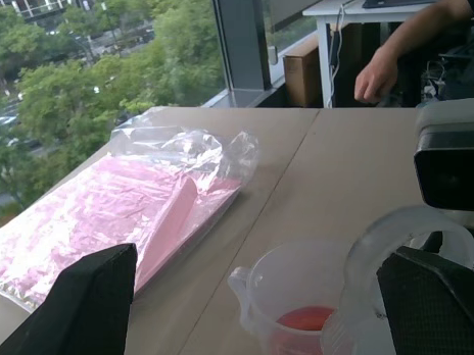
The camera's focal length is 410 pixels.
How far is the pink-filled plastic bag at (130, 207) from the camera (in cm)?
52.6
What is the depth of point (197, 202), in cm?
52.5
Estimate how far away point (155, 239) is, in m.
0.467
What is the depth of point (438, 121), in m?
0.163
